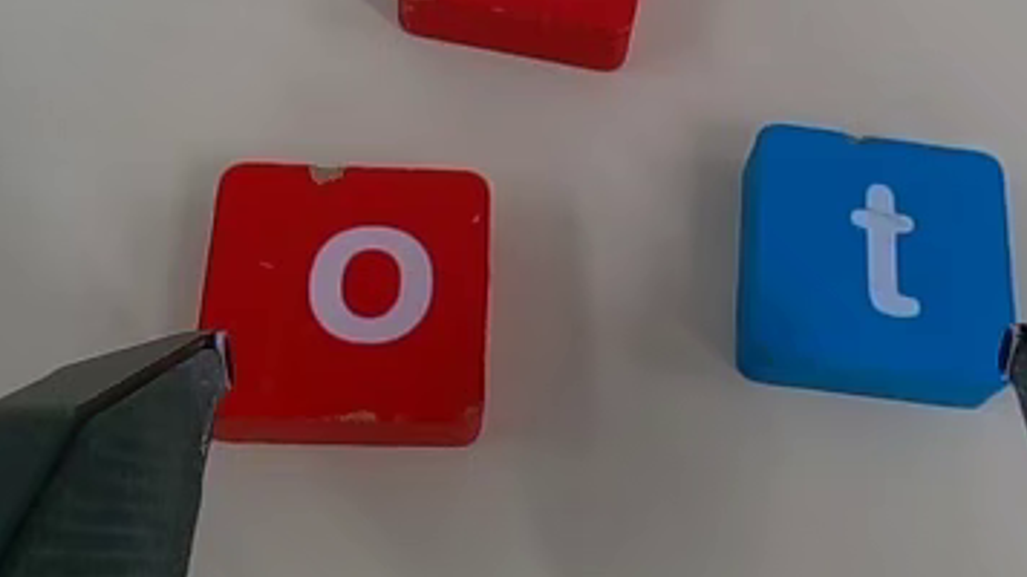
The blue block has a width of 3.3 cm.
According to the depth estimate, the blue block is 14.0 cm from the camera.
